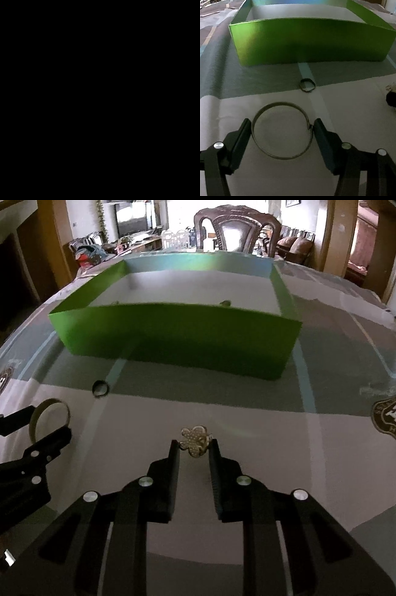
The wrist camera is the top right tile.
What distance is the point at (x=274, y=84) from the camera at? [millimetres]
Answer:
169 millimetres
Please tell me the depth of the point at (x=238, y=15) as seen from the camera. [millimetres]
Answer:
153 millimetres
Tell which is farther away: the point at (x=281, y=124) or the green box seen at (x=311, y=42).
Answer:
the green box seen at (x=311, y=42)
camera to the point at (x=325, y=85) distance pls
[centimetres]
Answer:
17.5 centimetres
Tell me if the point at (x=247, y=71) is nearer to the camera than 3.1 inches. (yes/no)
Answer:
no
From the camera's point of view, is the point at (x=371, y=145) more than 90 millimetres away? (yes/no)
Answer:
yes
